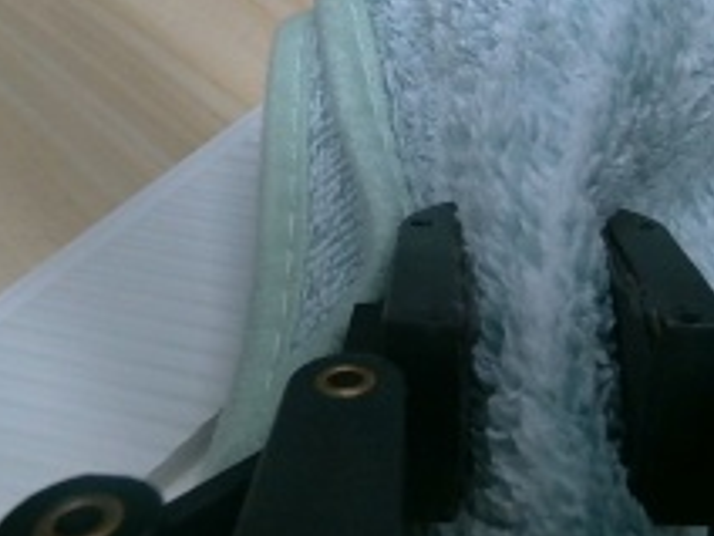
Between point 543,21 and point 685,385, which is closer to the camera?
point 685,385

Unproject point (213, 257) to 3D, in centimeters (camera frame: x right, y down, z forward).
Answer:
(-2.4, -0.2, 13.2)

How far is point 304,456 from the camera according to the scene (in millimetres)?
61

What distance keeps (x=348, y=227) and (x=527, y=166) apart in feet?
0.111

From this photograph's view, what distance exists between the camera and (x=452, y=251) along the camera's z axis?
3.50 inches

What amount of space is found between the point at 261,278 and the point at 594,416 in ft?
0.194

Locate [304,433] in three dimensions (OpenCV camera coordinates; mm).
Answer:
(-4, 14, 64)

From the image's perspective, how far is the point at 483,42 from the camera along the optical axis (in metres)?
0.121

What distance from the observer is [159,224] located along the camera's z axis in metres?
0.146

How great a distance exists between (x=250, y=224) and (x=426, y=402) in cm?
6.7

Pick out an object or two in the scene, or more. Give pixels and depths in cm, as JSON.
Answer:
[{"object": "cloth", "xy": [692, 153], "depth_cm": 11.3}]

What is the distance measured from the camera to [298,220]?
125 millimetres

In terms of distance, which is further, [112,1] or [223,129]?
[112,1]

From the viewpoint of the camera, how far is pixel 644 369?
2.92 inches

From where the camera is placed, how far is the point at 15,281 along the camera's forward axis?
0.486ft

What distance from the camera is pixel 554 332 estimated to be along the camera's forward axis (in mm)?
85

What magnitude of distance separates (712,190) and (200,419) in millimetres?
90

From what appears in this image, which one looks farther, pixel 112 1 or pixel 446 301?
pixel 112 1
